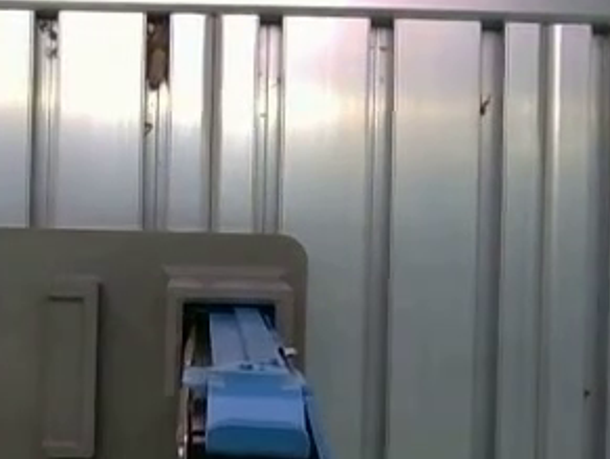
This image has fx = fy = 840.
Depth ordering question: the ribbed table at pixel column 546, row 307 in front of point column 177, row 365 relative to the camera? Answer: no
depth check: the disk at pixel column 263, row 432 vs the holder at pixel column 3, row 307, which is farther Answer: the holder
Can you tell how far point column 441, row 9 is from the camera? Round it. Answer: approximately 30 centimetres
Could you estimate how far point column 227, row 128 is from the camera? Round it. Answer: approximately 29 centimetres
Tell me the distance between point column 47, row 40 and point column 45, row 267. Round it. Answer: approximately 8 centimetres
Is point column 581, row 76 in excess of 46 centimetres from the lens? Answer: no
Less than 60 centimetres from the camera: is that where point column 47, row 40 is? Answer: yes
